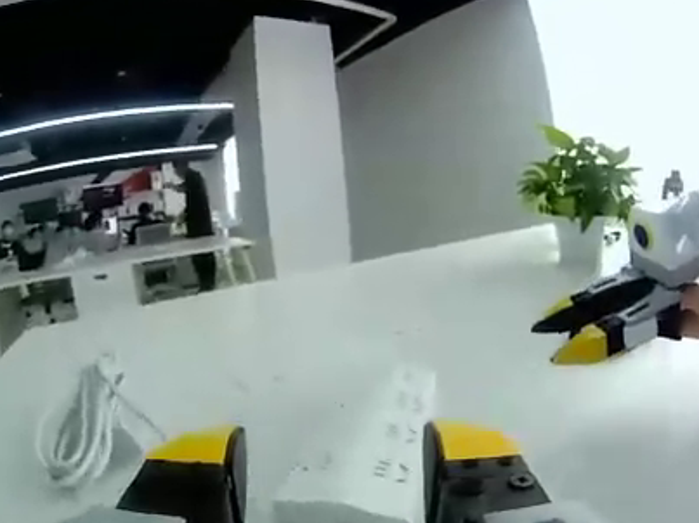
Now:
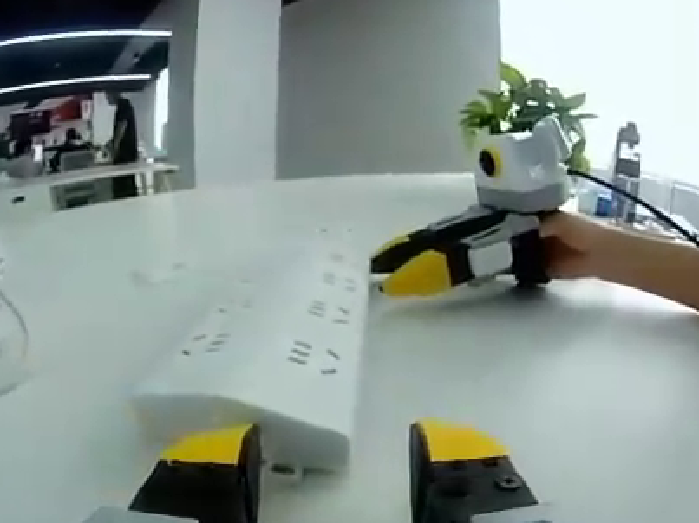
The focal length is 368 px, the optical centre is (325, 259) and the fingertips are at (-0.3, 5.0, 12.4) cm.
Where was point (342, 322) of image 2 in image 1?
[411, 441]
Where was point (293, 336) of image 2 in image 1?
[378, 456]
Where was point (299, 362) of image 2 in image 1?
[381, 476]
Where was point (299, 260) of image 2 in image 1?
[381, 381]
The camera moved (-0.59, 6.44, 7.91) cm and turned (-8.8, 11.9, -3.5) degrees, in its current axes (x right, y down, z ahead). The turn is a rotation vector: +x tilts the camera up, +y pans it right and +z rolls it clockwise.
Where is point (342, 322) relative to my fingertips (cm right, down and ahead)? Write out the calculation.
Same point in image 1: (411, 441)
Lens distortion: too large to triangulate
Depth by eye ≈ 19.4 cm
Right of the camera = (x - centre x) × depth / focal length = (342 - 325) × 19.4 / 368 = 0.9 cm
Down from the camera = (y - centre y) × depth / focal length = (322 - 259) × 19.4 / 368 = 3.3 cm
Offset = (right, down, depth) - fingertips = (0.9, 3.3, 19.4) - (-0.3, 5.0, 12.4) = (1.2, -1.7, 7.0) cm
Is that point where the fingertips would close? no
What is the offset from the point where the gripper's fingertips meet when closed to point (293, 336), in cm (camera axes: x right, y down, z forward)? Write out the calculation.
Same point in image 1: (378, 456)
Lens distortion: too large to triangulate
Depth by eye ≈ 16.8 cm
Right of the camera = (x - centre x) × depth / focal length = (293 - 325) × 16.8 / 368 = -1.5 cm
Down from the camera = (y - centre y) × depth / focal length = (336 - 259) × 16.8 / 368 = 3.5 cm
Offset = (right, down, depth) - fingertips = (-1.5, 3.5, 16.8) - (-0.3, 5.0, 12.4) = (-1.2, -1.5, 4.4) cm
Is that point where the fingertips would close? no
